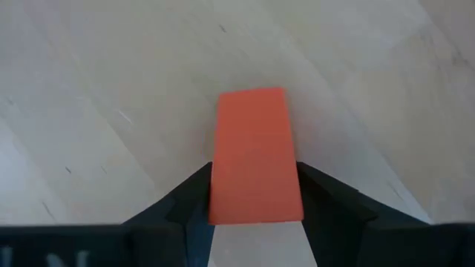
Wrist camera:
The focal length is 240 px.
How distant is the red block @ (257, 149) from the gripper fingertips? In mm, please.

roughly 23 millimetres

